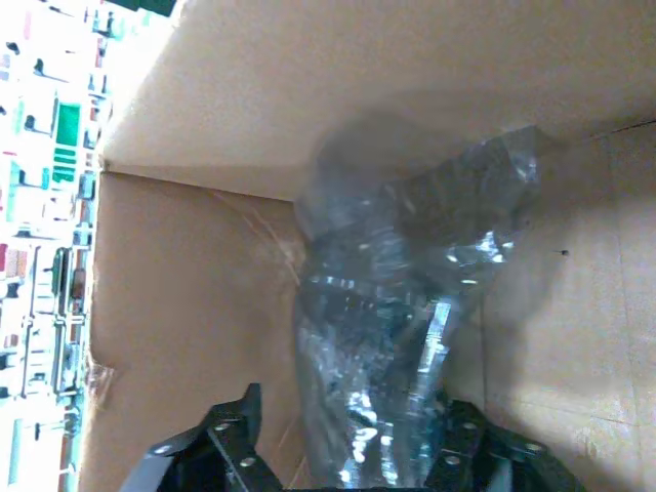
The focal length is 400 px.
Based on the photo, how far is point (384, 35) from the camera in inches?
4.30

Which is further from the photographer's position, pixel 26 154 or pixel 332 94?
pixel 26 154

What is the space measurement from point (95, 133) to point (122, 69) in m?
1.205

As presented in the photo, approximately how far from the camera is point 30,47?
5765mm

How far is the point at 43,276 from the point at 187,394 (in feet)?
21.680

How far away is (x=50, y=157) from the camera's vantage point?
18.289ft

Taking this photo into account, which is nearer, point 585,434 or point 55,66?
point 585,434

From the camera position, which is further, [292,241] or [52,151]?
[52,151]

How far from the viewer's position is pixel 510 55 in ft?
0.388

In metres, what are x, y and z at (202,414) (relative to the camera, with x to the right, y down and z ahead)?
(-0.070, 0.098, 0.229)

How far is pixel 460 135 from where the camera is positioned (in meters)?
0.172

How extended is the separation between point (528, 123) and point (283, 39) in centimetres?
10.7

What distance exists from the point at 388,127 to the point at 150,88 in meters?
0.091

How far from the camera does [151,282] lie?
21.8cm

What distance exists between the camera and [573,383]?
174 mm

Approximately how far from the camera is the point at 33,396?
19.349 ft

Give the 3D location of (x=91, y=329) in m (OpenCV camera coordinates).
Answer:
(-0.116, 0.043, 0.198)

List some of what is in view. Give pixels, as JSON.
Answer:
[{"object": "packaging", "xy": [395, 339]}]
